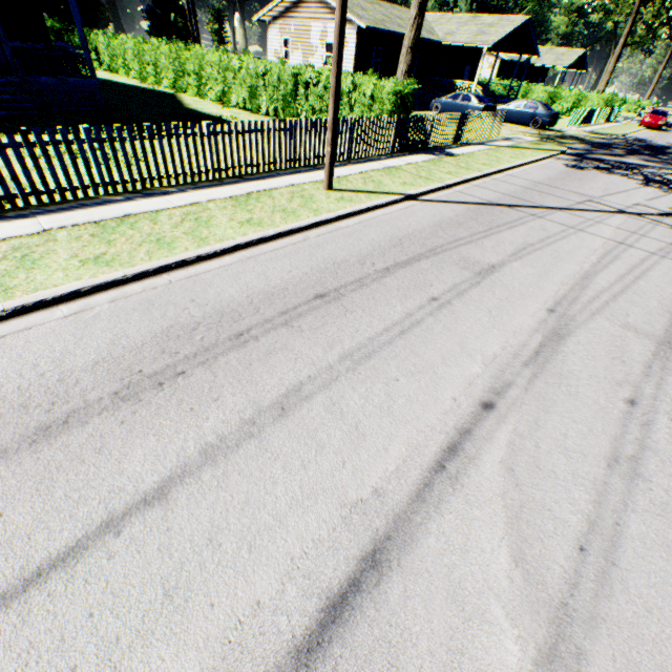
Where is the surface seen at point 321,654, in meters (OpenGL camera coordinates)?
(-0.09, -1.91, -2.02)

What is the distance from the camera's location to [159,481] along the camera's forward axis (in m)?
2.71

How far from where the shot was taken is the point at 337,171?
10.1 meters

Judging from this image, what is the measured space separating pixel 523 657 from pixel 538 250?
706 cm

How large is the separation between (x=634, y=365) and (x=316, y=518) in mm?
4591

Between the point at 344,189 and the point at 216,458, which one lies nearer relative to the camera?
the point at 216,458

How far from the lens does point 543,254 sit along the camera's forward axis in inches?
275

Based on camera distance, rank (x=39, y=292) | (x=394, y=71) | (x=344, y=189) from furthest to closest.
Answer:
(x=394, y=71)
(x=344, y=189)
(x=39, y=292)

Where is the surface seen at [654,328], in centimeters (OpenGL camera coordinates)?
(494, 12, -521)

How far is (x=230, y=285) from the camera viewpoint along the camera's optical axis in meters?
5.04

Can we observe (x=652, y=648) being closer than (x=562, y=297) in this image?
Yes

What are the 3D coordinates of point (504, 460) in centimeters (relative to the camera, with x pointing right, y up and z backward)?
(158, -116, -314)

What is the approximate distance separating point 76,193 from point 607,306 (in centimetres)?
1009

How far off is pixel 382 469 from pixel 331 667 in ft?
4.35

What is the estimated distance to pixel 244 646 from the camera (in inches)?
79.3

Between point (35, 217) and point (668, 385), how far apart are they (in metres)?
9.96

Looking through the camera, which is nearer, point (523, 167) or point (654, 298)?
point (654, 298)

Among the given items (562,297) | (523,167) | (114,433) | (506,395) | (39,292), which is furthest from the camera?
(523,167)

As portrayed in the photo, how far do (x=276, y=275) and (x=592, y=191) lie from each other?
40.3 ft

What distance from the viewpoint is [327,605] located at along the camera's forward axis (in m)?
2.20

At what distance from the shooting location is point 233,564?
2326mm

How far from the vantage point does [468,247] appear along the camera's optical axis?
273 inches

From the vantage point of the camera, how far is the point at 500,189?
10.7m
